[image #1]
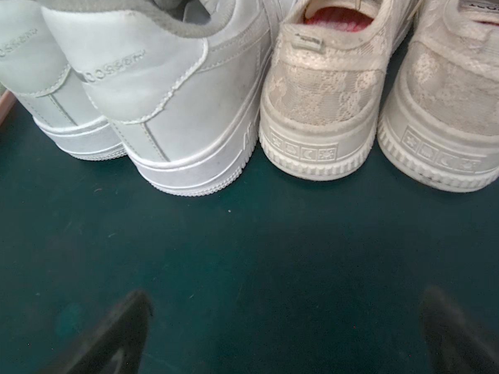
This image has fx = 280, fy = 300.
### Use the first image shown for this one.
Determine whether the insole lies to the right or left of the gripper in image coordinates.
Right

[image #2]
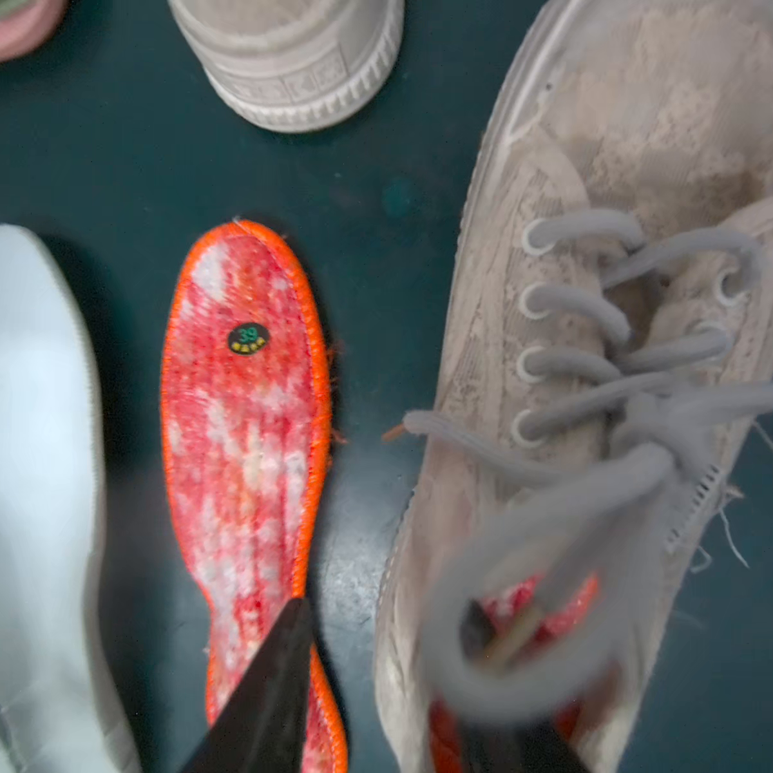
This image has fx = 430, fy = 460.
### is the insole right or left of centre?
Left

